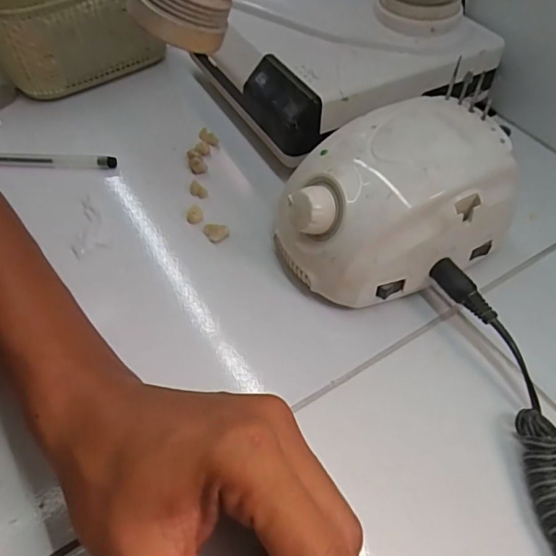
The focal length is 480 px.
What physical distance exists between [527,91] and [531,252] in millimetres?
182

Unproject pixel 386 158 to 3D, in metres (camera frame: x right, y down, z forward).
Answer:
(0.063, -0.070, 0.278)

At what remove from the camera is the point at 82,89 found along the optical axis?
0.46 m

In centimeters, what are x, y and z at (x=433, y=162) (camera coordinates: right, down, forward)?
(8.9, -6.6, 27.2)

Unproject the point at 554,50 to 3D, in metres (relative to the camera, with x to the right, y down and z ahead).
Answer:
(0.244, -0.200, 0.420)

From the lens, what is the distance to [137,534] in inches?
6.75

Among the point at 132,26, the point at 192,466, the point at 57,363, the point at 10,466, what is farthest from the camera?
the point at 132,26

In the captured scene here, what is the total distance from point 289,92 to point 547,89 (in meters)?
0.25

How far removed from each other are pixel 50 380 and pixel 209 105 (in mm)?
342

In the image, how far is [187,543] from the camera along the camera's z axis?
177mm

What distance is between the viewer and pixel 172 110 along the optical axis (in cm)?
48.0

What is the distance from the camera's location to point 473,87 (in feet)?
1.31

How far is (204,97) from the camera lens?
47.6 centimetres

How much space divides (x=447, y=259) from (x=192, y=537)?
21.0 cm

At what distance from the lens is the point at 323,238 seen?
29.2 cm

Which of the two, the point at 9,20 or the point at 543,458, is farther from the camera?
the point at 9,20

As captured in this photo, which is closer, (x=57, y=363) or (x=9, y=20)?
(x=57, y=363)

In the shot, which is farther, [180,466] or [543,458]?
[543,458]

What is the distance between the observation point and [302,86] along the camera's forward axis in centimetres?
34.4

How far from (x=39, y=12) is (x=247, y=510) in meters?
0.40

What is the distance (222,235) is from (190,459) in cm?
19.9

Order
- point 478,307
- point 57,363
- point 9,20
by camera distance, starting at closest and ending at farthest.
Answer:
point 57,363
point 478,307
point 9,20

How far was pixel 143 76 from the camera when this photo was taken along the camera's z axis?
482 mm
